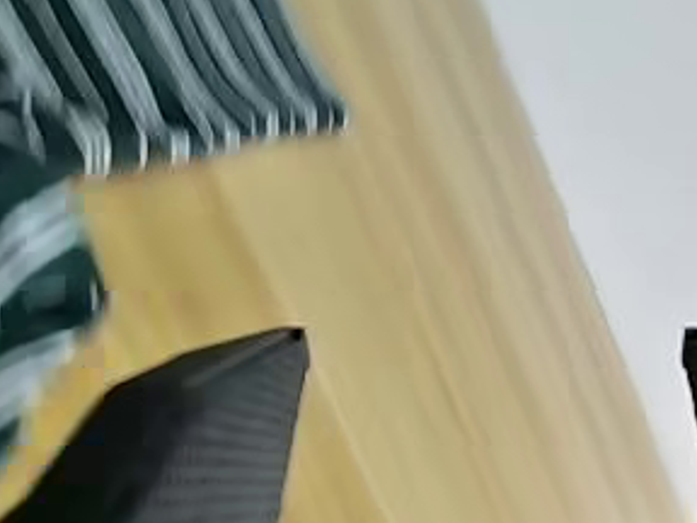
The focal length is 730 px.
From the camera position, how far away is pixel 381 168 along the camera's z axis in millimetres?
384

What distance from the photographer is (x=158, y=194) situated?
241 mm

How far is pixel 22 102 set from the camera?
0.196 m

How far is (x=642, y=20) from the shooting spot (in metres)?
0.562

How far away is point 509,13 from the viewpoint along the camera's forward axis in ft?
1.958

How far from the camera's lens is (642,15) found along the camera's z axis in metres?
0.561

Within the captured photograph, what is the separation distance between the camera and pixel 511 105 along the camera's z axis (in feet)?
2.046

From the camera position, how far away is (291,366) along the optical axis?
0.320 ft
